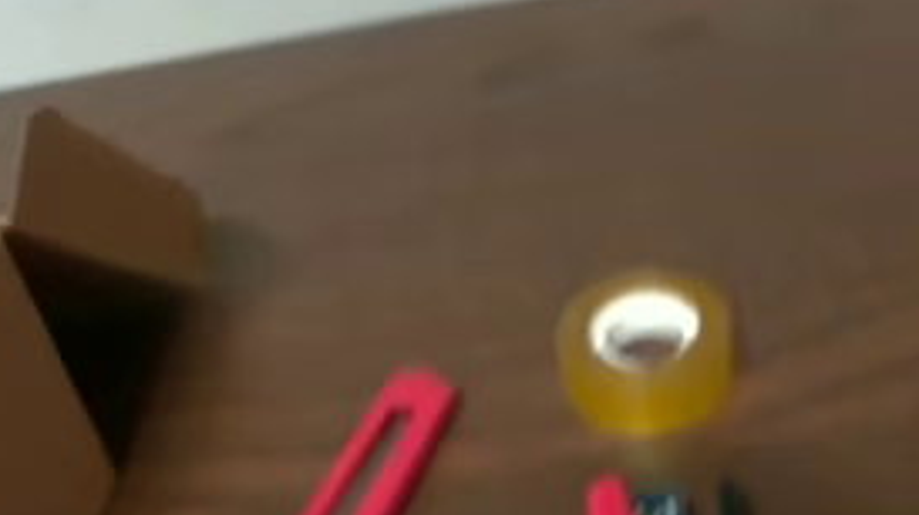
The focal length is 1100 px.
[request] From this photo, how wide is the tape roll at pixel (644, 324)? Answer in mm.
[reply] About 52 mm.
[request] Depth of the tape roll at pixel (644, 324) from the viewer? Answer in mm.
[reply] About 353 mm.
